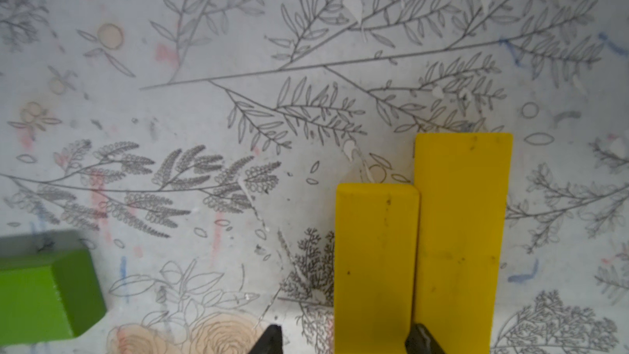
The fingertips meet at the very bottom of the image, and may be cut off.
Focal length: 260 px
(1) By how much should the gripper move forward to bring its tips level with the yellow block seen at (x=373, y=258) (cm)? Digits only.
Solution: 1.3
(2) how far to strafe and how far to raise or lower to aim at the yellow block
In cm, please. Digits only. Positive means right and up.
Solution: (+1.0, +2.4)
